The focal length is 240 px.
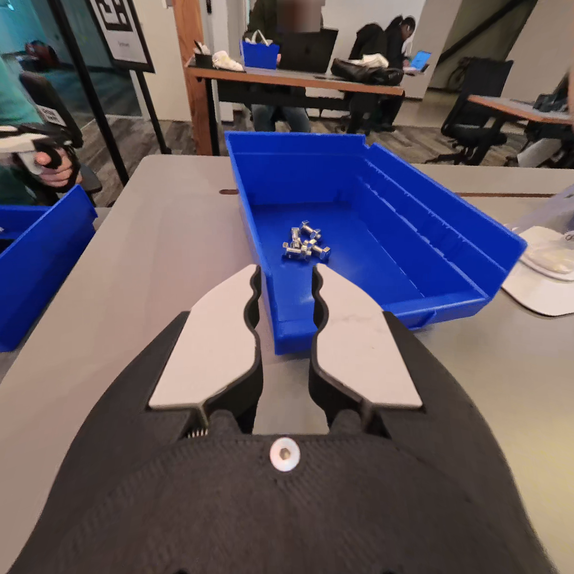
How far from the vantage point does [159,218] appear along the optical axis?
0.350m

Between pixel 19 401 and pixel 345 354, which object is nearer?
pixel 345 354

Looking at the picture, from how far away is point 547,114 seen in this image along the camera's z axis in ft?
5.936

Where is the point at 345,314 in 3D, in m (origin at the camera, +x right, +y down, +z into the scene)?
(0.022, 0.010, 0.091)

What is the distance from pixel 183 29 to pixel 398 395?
9.036 feet

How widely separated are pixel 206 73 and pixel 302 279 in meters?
1.443

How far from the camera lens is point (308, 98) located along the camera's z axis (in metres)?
1.410

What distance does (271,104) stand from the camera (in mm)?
1401

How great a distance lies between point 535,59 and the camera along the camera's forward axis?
15.898ft

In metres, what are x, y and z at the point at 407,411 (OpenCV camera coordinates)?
(0.030, 0.031, 0.061)

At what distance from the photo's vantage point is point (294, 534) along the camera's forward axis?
39mm

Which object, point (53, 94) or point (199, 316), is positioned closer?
point (199, 316)

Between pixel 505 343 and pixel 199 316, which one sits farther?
pixel 505 343

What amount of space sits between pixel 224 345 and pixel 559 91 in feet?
15.415

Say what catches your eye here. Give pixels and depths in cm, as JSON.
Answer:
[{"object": "grey table", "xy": [174, 248], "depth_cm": 30.6}, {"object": "open blue bin", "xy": [509, 245], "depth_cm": 19.6}]

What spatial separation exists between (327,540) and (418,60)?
5043 mm

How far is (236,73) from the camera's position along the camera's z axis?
120.5cm

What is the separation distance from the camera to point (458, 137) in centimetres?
259.6
